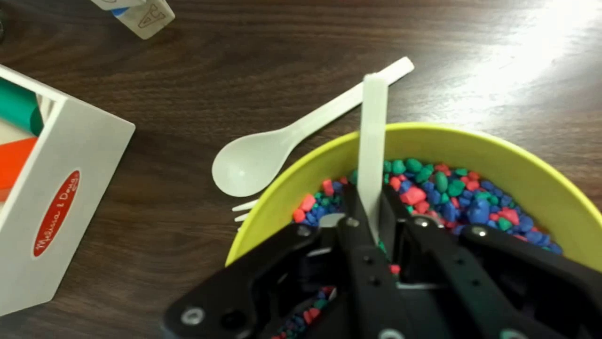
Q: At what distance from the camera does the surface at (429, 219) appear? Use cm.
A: 13.1
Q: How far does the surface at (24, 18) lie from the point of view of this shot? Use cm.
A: 26.1
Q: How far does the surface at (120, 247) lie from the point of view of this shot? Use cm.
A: 23.1
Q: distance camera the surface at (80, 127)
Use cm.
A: 19.5
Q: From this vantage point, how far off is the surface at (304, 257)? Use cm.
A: 11.5
